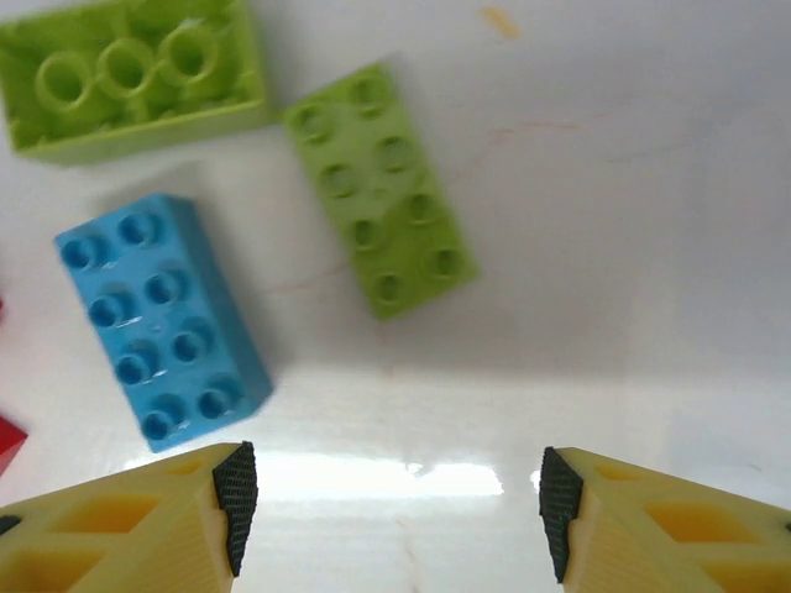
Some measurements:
**Question:** Does the blue brick at (162, 319) lie on the left-hand or right-hand side of the gripper?
**Answer:** Left

**Question:** In the wrist camera image, does the gripper need to move up or down to point straight at the flipped green brick at (130, 77)?
**Answer:** Up

**Question:** How much approach distance remains between the fingertips and the blue brick at (162, 319)?
**Answer:** 40 millimeters

**Question:** Robot, how far forward along the tool axis is the flipped green brick at (130, 77) from your fingertips?
**Answer:** 63 millimeters

**Question:** left or right of the jaws: the flipped green brick at (130, 77)
**Answer:** Left

